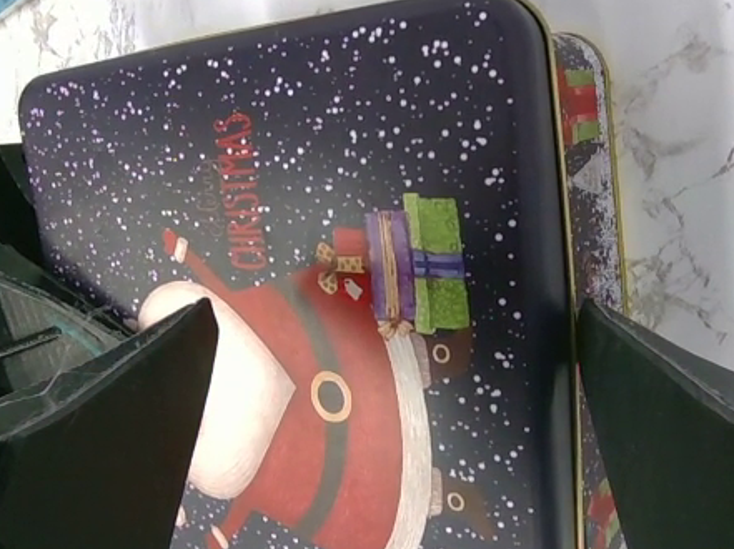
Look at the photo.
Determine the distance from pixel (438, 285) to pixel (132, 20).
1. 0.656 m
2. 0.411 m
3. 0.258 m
3
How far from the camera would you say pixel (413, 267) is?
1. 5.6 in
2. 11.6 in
1
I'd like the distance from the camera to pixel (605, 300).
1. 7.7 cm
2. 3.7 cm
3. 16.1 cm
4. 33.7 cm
3
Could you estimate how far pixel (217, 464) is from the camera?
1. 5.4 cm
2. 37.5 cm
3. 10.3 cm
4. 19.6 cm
4
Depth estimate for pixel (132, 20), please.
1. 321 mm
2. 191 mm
1
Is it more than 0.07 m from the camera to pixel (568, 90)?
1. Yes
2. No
1
